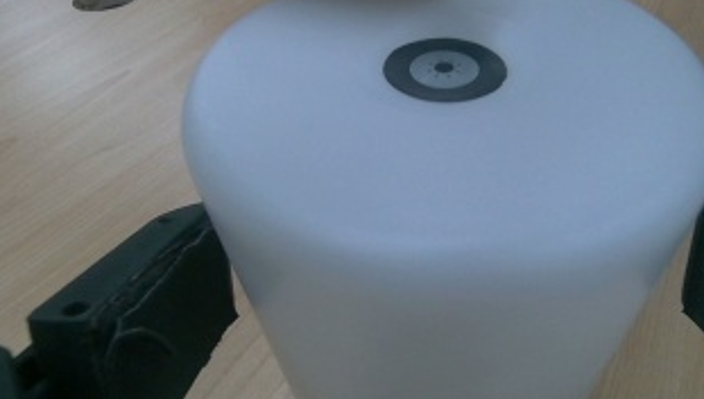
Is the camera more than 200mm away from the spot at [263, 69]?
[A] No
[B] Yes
A

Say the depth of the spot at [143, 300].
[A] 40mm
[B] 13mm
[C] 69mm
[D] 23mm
C

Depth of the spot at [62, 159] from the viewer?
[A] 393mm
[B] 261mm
B

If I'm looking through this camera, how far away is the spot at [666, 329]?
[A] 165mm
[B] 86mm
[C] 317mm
A

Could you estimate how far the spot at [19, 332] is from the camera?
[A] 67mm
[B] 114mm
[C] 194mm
C

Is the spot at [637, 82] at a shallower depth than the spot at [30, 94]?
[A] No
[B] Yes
B

